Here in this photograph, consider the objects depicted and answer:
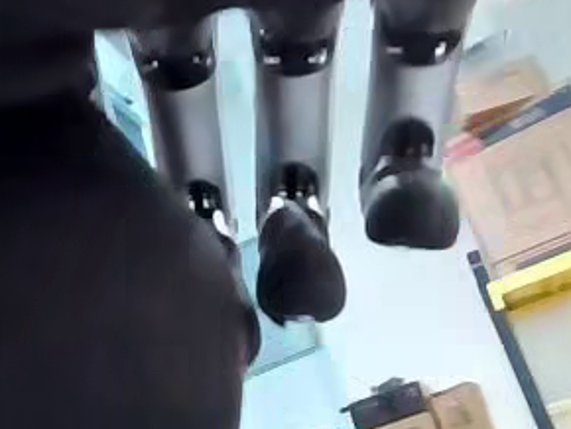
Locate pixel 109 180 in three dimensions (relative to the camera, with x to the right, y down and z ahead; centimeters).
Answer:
(-2.1, -0.4, 7.6)

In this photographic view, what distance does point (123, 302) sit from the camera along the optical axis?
70mm

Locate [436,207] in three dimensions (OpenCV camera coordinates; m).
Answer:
(0.029, -0.001, 0.129)

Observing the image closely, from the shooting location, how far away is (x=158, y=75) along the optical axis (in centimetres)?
12.2

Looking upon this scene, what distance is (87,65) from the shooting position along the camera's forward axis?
68 mm

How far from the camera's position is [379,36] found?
11.7cm

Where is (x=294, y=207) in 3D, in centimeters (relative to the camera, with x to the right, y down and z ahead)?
(0.2, -0.1, 14.2)

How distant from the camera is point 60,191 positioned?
71 millimetres

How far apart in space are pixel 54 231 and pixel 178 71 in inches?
2.38

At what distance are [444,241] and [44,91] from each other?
0.099 m

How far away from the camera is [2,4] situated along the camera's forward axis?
56 millimetres

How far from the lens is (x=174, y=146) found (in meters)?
0.131

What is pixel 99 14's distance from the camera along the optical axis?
0.202ft

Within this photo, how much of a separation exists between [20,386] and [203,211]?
0.252ft

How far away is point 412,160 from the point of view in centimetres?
13.2
